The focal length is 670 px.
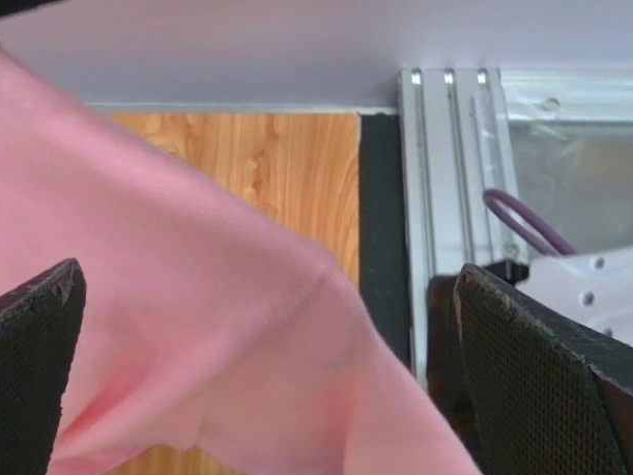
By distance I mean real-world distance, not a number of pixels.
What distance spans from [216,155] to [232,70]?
95 mm

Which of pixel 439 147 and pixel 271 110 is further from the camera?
pixel 271 110

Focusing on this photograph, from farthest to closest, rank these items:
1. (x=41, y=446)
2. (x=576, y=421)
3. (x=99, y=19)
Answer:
(x=99, y=19) → (x=41, y=446) → (x=576, y=421)

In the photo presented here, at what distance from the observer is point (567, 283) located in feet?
1.045

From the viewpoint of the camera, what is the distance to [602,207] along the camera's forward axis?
54.9 centimetres

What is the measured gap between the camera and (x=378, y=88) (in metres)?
0.645

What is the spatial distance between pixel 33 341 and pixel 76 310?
0.027 meters

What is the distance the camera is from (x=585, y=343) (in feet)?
0.346

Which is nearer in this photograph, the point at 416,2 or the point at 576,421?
the point at 576,421

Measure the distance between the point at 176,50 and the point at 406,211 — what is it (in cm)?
25.3

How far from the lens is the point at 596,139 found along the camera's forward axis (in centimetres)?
58.0

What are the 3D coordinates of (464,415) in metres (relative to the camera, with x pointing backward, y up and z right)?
(-0.351, -0.089, 0.074)

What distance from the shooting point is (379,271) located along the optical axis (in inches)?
20.96

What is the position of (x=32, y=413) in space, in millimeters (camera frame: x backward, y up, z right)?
(-117, -31, -50)

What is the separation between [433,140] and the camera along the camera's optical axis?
1.918ft

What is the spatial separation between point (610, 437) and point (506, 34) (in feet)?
1.803

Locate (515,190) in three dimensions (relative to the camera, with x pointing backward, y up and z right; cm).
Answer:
(-55.4, 3.9, 16.0)

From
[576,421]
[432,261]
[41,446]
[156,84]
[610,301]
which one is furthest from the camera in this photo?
[156,84]

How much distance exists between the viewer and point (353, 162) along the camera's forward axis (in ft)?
1.885

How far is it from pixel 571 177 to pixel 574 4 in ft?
0.464

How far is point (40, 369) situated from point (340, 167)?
46.4 cm

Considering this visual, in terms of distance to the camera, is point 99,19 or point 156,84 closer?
point 99,19

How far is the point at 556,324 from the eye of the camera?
114mm
